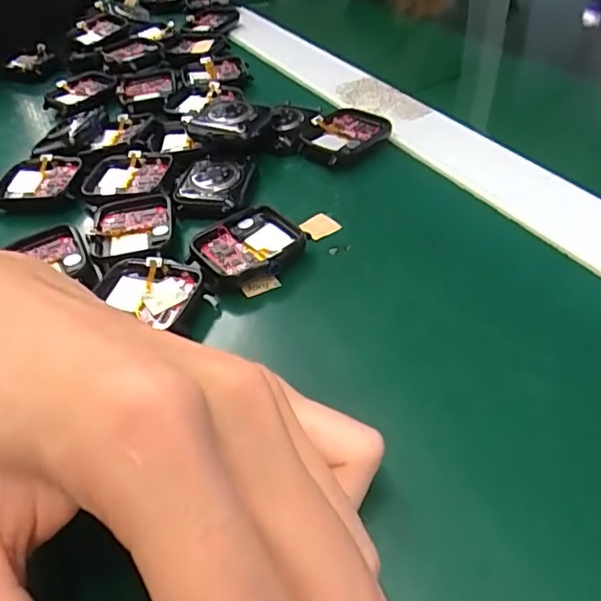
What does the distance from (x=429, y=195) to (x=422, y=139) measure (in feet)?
0.183

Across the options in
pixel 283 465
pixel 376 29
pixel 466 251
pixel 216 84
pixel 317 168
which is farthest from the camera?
pixel 376 29

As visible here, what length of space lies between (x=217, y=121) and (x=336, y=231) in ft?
0.316

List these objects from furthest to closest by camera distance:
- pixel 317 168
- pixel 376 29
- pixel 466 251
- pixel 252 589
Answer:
pixel 376 29
pixel 317 168
pixel 466 251
pixel 252 589

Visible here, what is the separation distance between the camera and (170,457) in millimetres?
99

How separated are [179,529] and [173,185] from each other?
20.8cm

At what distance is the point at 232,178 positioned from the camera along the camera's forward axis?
0.908 feet

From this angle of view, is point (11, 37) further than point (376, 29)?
No

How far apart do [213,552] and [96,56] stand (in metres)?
0.409

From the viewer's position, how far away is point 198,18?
454 mm

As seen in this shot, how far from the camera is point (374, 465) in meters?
0.152

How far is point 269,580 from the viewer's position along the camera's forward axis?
0.312ft

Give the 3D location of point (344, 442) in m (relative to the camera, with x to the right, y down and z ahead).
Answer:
(0.012, 0.039, 0.154)

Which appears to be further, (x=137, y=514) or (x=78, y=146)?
(x=78, y=146)

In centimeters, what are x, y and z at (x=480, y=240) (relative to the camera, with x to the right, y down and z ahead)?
(7.6, -2.5, 23.8)

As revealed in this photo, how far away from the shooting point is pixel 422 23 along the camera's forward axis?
4.969 ft

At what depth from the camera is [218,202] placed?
26.7 cm

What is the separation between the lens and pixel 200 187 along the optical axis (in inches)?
10.86

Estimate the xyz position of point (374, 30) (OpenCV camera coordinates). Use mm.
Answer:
(200, -724, 1514)

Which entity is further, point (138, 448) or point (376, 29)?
point (376, 29)

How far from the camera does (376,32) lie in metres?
1.520

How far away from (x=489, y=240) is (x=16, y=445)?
0.635 feet

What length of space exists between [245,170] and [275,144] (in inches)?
0.99
